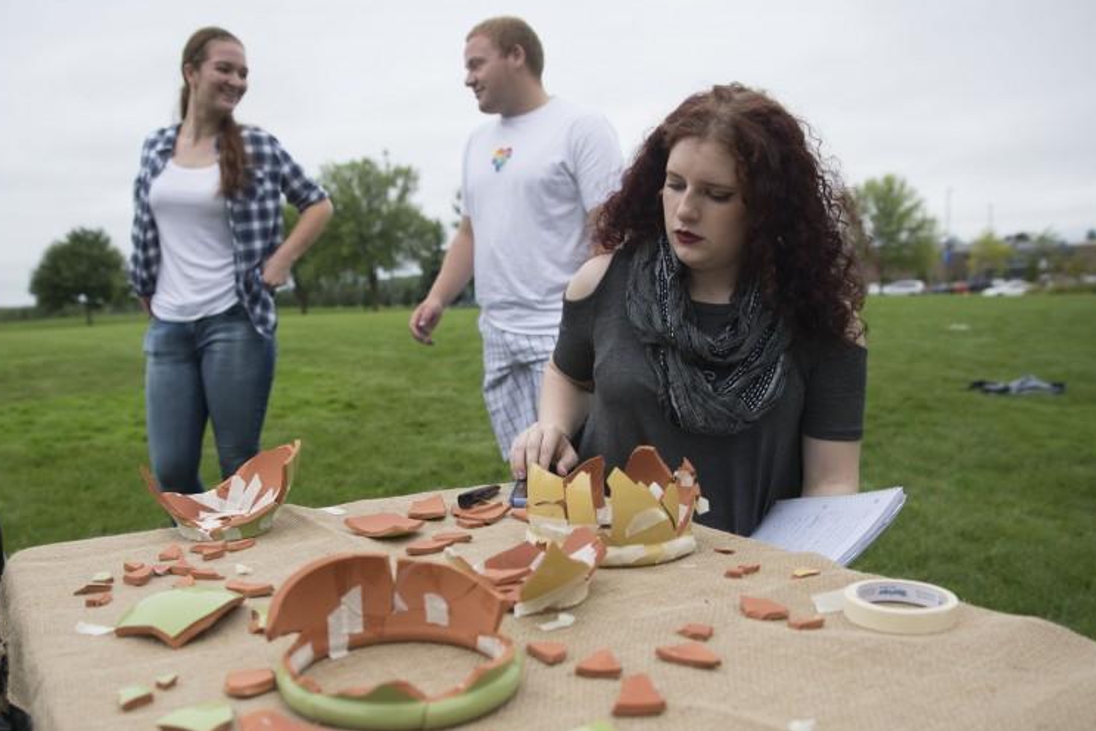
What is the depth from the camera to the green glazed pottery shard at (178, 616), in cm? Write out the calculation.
Edges: (117, 623), (235, 608)
Physical size parallel to the image plane ≈ 17.2 cm
Size in pixels = √((235 − 117)² + (623 − 608)²) = 119 px
Focal length ≈ 950 px
Depth = focal length × physical size ÷ size in pixels = 950 × 17.2 ÷ 119 = 137.3 cm
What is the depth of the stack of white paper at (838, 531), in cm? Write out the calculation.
Edges: (751, 537), (894, 520)
Physical size parallel to the image plane ≈ 29.4 cm
Size in pixels = √((894 − 751)² + (537 − 520)²) = 144 px
Depth = focal length × physical size ÷ size in pixels = 950 × 29.4 ÷ 144 = 194.0 cm
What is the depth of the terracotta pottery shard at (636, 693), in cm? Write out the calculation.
Edges: (612, 706), (667, 706)
Physical size parallel to the image plane ≈ 6.0 cm
Size in pixels = 667 − 612 = 55 px
Depth = focal length × physical size ÷ size in pixels = 950 × 6.0 ÷ 55 = 103.6 cm
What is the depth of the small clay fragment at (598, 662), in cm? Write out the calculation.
Edges: (574, 667), (622, 667)
Physical size parallel to the image plane ≈ 5.8 cm
Size in pixels = 622 − 574 = 48 px
Depth = focal length × physical size ÷ size in pixels = 950 × 5.8 ÷ 48 = 114.8 cm
